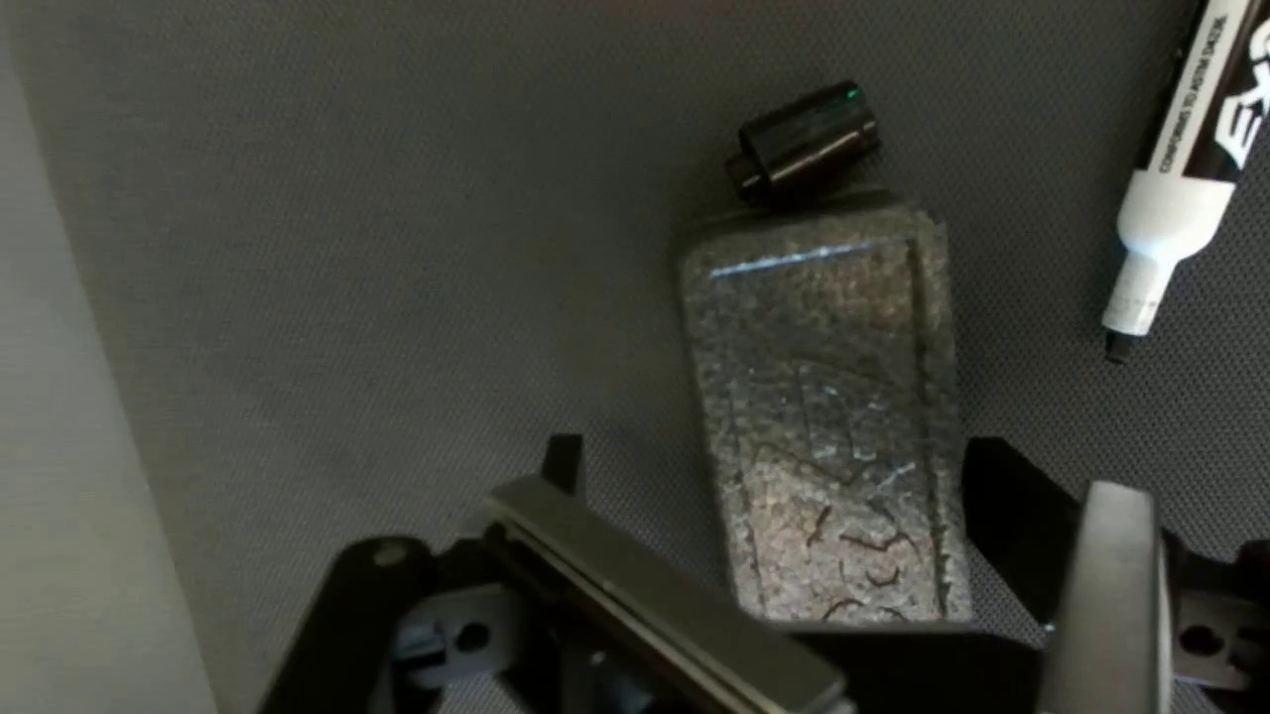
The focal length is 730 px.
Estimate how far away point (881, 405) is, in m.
0.138
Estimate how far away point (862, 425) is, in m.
0.139
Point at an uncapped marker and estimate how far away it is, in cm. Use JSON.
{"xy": [1180, 217], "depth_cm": 14.0}
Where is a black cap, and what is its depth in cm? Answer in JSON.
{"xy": [810, 140], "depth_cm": 14.4}
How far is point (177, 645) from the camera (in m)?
0.210
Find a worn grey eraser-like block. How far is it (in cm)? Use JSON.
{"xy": [825, 397], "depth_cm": 13.8}
